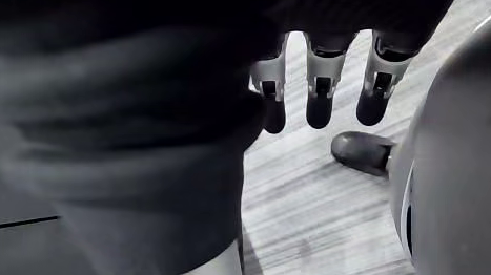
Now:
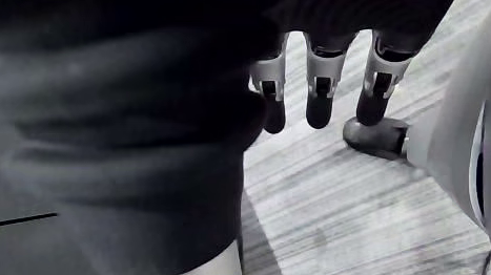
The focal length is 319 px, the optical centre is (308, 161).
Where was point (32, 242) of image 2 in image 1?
[21, 247]
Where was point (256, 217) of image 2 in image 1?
[243, 225]
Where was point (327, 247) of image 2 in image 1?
[311, 257]
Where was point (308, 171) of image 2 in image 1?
[296, 183]
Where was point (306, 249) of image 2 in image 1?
[291, 259]
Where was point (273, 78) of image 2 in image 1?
on the gripper
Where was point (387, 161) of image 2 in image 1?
[372, 176]
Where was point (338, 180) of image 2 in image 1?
[324, 192]
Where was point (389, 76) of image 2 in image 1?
on the gripper
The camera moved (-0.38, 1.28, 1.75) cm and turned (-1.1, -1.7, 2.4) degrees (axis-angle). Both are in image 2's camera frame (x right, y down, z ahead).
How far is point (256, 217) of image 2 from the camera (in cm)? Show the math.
Match in image 1: (243, 225)
Lens distortion: small
Without the rotation = (243, 225) rotated by (1.1, 1.7, -2.4) degrees = (256, 221)
Parallax in y = 221 - 217 = 4 px, too small to triangulate
Depth by eye ≈ 69.3 cm
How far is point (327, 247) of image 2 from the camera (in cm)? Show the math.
Match in image 1: (311, 257)
Lens distortion: small
Without the rotation = (311, 257) rotated by (1.1, 1.7, -2.4) degrees = (324, 250)
Parallax in x = 324 - 327 = -3 px, too small to triangulate
Depth by eye ≈ 64.2 cm
